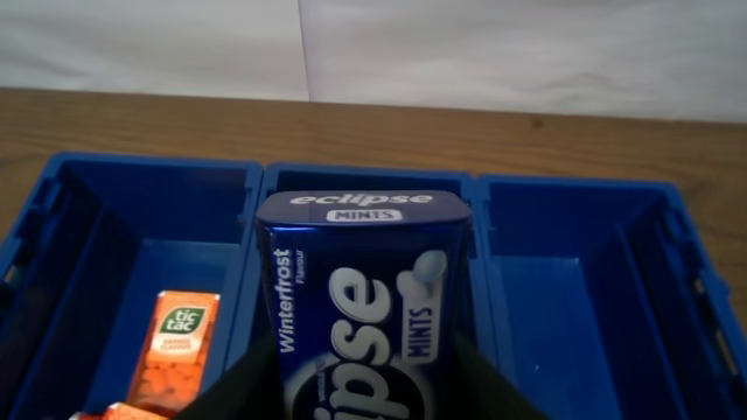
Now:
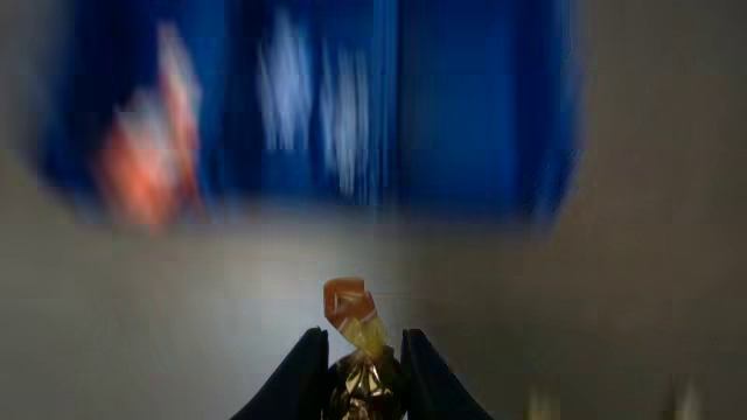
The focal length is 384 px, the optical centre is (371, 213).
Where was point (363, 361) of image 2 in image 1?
moved
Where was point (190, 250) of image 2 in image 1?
out of view
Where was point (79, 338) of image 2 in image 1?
out of view
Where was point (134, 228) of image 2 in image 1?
out of view
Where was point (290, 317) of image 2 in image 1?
out of view
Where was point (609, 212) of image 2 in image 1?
out of view
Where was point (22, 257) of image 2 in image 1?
out of view
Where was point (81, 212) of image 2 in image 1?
out of view
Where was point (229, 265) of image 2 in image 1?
out of view
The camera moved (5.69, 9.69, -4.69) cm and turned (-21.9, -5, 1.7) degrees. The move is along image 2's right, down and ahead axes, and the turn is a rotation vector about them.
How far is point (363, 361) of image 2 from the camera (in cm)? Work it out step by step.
Same point in image 1: it moved, so can't triangulate
Depth ≈ 8.0 cm
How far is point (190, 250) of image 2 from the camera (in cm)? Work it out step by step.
Same point in image 1: out of view, so can't triangulate
Depth ≈ 26.5 cm
